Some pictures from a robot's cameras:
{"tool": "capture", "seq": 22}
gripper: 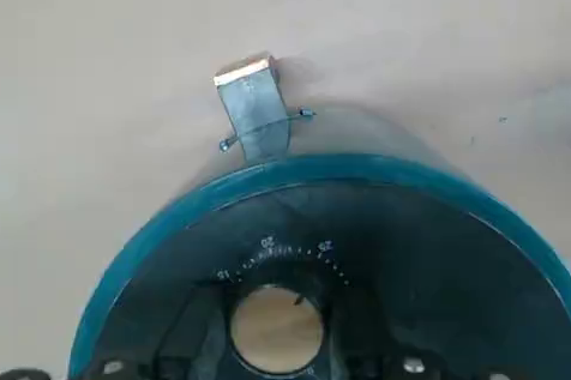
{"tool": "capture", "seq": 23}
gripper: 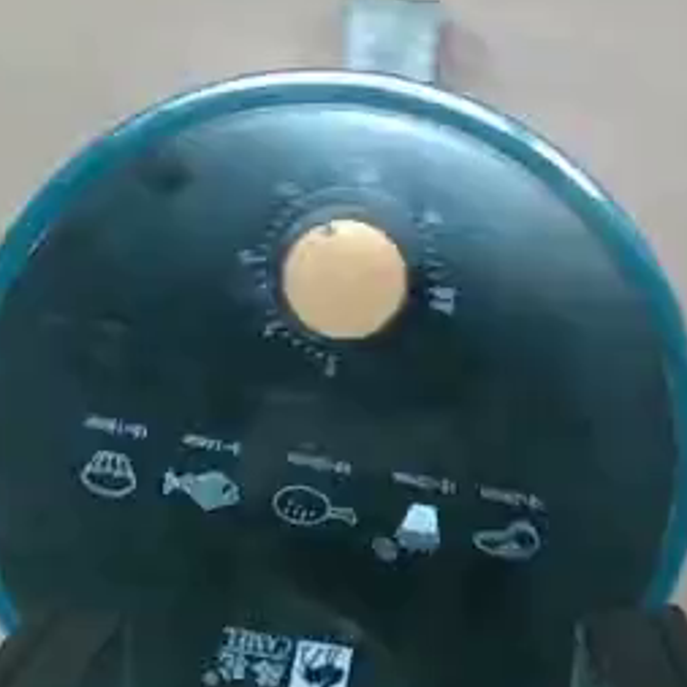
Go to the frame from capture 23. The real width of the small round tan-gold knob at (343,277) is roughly 3.1cm.
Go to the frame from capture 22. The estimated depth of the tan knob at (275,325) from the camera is 14.8cm.
